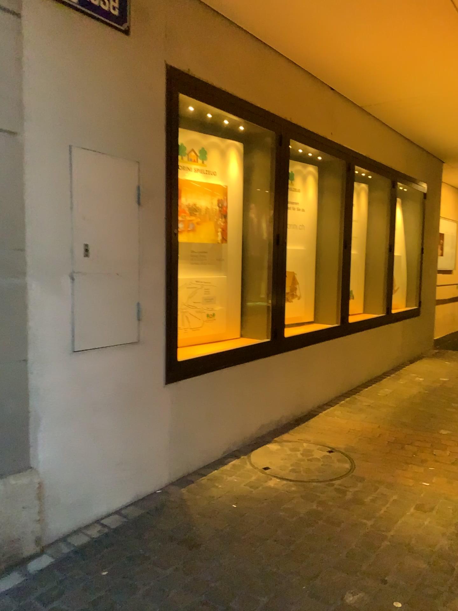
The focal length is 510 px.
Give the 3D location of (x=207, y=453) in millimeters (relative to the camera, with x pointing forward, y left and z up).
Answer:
(3096, 125, -944)

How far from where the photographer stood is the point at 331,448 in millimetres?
3318

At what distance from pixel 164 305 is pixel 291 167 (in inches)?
90.0

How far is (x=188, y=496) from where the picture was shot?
262 cm

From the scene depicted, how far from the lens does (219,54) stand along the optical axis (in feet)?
9.67

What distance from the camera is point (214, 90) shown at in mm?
2939

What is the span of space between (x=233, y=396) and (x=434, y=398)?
82.6 inches

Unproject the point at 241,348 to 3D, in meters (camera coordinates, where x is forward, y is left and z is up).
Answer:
(3.35, -0.09, -0.33)

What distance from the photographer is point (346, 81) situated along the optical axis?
12.7ft

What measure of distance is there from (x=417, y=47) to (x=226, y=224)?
5.47 feet

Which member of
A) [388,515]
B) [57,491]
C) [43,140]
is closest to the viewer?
[43,140]

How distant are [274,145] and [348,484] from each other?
2.24 metres

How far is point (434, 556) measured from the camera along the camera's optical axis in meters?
2.12

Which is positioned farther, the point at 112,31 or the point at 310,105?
the point at 310,105

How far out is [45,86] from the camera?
204 cm

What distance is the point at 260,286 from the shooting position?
11.7ft

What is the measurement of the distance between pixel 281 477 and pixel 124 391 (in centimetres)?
105

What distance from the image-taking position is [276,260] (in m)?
3.56

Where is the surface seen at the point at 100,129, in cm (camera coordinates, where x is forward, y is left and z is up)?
(228, 58, 76)

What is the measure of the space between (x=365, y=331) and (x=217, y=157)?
8.01 ft

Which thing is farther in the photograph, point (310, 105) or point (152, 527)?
point (310, 105)

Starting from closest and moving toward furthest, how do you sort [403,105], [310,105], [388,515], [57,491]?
[57,491] < [388,515] < [310,105] < [403,105]
